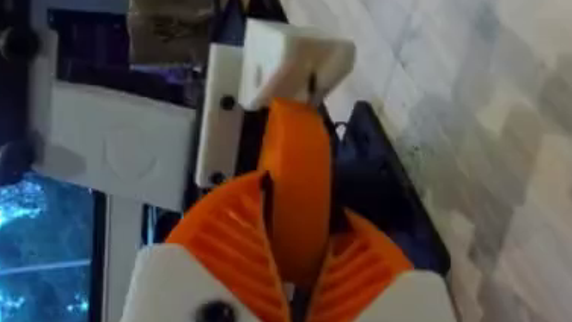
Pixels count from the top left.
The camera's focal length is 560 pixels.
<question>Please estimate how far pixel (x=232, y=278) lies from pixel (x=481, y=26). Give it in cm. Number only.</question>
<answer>28.4</answer>
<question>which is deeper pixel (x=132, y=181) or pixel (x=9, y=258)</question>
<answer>pixel (x=9, y=258)</answer>
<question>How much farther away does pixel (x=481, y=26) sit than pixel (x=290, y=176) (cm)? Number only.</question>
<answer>18.2</answer>
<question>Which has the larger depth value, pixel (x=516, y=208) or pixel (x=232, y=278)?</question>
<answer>pixel (x=516, y=208)</answer>
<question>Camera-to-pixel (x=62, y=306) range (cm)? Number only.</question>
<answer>329.2</answer>
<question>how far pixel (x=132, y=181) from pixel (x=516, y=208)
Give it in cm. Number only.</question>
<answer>22.6</answer>
